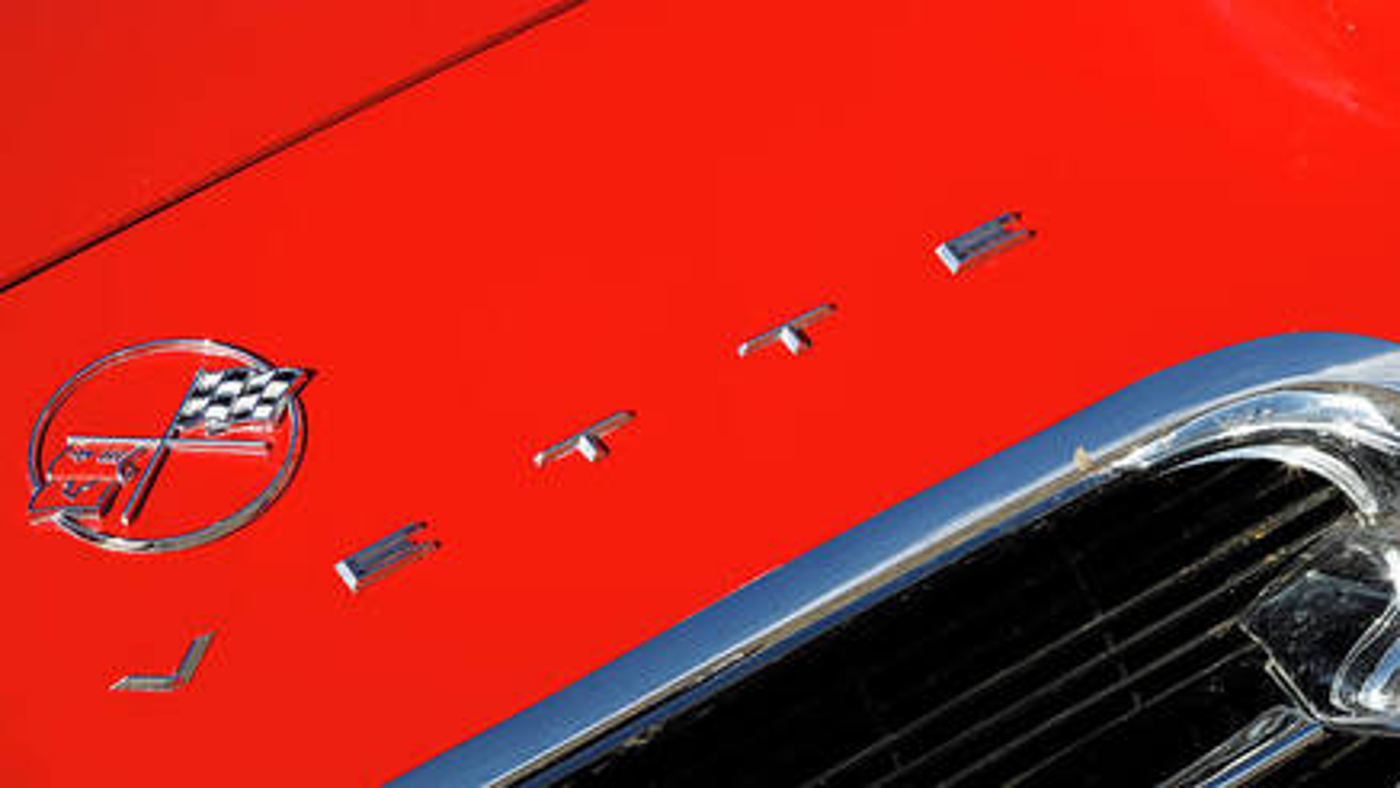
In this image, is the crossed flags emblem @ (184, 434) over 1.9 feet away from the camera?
Yes
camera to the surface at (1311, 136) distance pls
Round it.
4 feet
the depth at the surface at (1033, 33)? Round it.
4 feet
